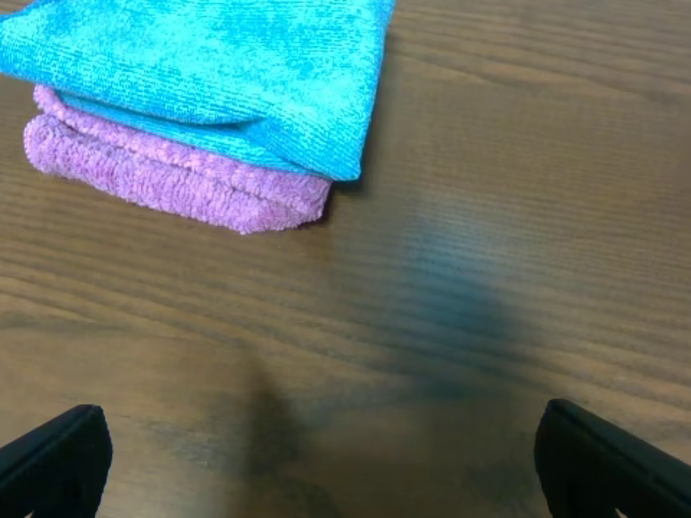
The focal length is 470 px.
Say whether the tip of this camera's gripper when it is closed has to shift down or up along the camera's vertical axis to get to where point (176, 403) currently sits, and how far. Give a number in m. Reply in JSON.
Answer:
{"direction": "down", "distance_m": 0.023}

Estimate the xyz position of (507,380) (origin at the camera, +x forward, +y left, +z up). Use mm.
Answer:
(190, -64, -48)

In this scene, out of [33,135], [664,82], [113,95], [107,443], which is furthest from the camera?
[664,82]

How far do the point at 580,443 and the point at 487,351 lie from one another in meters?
0.119

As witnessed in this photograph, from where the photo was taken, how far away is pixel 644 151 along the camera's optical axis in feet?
0.835

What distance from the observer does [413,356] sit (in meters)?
0.194

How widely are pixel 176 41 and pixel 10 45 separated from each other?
6.4cm

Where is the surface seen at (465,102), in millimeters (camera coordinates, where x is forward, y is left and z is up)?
(269, -68, 88)

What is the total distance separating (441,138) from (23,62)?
195mm

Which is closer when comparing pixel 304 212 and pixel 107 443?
pixel 107 443

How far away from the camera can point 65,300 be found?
0.199 m

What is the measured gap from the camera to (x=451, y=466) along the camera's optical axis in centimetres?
17.3

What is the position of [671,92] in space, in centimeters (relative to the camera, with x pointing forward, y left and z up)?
(27.8, -18.6, 9.5)

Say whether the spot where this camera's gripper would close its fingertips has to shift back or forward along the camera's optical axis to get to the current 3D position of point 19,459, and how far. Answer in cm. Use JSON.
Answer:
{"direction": "back", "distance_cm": 2.6}

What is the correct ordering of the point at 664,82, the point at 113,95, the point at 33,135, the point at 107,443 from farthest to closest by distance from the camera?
the point at 664,82
the point at 33,135
the point at 113,95
the point at 107,443

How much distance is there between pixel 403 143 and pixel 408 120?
0.018 m

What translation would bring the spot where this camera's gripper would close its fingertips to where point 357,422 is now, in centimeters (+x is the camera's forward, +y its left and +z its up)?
(8.4, -1.2, -2.9)

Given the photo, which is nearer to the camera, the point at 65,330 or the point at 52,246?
the point at 65,330

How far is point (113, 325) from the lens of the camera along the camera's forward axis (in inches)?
7.64

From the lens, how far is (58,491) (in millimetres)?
79

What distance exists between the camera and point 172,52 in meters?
0.193

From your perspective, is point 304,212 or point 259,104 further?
point 304,212

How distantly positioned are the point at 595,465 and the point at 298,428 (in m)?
0.122

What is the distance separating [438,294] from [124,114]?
157 mm

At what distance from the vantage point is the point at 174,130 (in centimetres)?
19.4

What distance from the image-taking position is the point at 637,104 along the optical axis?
273 millimetres

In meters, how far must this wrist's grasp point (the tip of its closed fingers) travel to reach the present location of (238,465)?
0.092
